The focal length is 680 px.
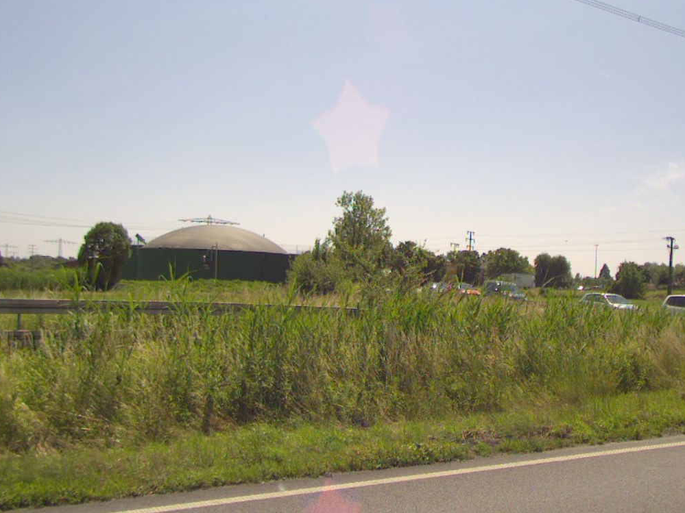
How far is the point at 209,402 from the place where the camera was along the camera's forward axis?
7968 millimetres

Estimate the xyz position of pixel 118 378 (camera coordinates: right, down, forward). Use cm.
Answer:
(-263, 138, 794)

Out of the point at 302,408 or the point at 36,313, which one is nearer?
the point at 302,408

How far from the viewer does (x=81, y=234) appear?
77.2m

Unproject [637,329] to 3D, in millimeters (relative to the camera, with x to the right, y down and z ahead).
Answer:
(5704, 1346, 12777)

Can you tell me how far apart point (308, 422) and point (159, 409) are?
173 cm

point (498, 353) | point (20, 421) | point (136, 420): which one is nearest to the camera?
point (20, 421)

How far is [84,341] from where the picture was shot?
8013mm

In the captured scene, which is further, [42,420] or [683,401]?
[683,401]

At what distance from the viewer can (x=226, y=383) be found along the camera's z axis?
834 cm

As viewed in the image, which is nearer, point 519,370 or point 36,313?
point 519,370

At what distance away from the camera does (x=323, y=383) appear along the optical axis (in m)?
9.00

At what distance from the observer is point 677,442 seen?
732cm

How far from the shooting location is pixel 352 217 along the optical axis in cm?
7360

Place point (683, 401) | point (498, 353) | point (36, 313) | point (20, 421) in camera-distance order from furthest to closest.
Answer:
1. point (36, 313)
2. point (498, 353)
3. point (683, 401)
4. point (20, 421)

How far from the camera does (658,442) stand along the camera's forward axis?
7.32 meters

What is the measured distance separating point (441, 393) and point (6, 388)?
537cm

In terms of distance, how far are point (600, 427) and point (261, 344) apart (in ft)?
14.6

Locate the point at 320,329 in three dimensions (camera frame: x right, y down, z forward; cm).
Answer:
(-32, 105, 1004)

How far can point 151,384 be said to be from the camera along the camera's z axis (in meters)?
7.70

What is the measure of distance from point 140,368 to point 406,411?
3507mm

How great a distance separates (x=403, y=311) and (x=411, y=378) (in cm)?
150

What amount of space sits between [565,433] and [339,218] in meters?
66.5
